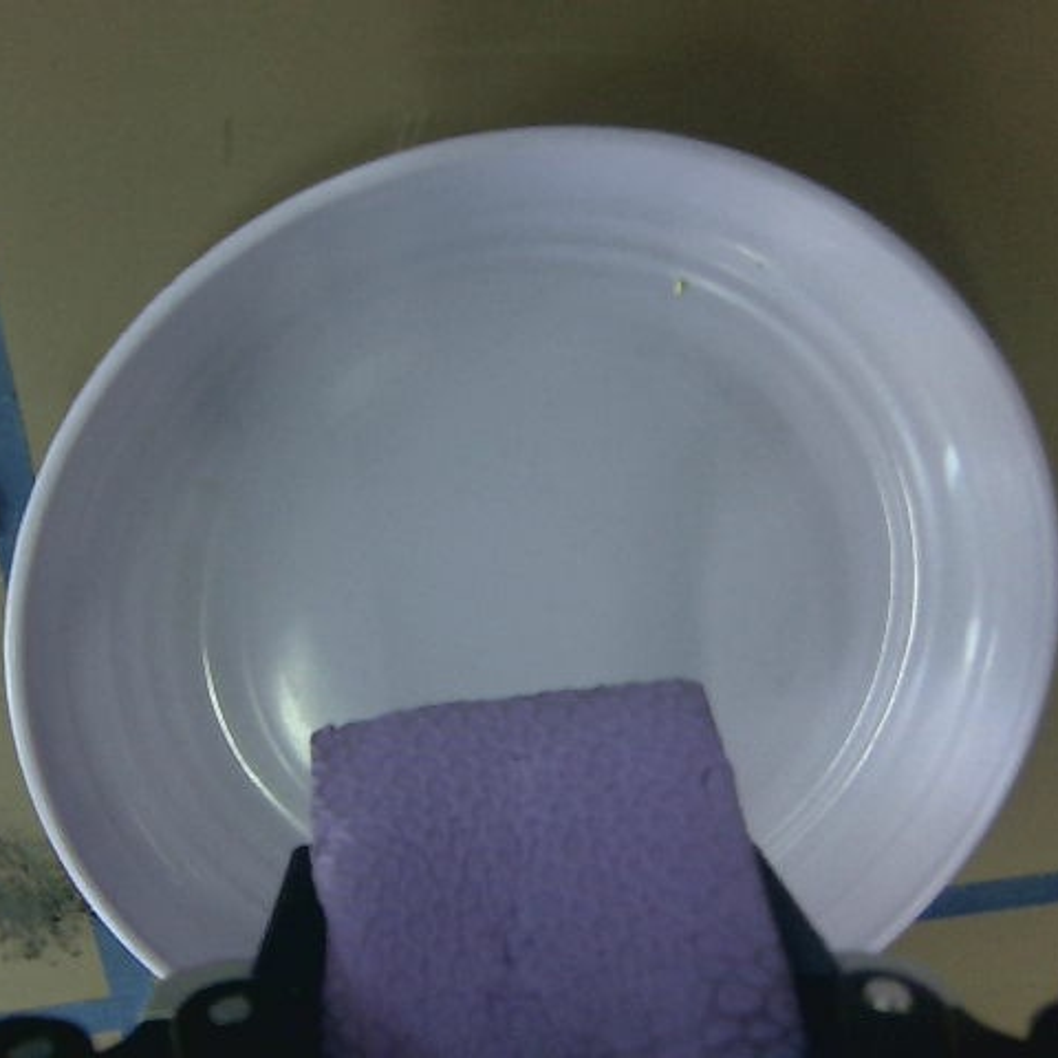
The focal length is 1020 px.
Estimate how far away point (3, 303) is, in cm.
18.5
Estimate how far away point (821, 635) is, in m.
0.22
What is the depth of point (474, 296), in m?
0.19
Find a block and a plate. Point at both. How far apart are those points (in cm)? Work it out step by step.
Block: pixel (534, 862), depth ≈ 12.2 cm
Plate: pixel (567, 441), depth ≈ 20.1 cm
Difference across the image ≈ 5.8 cm
Depth difference = 20.1 - 12.2 = 7.9 cm
Distance = √(difference across the image² + depth difference²) = √(5.8² + 7.9²) = 9.8 cm
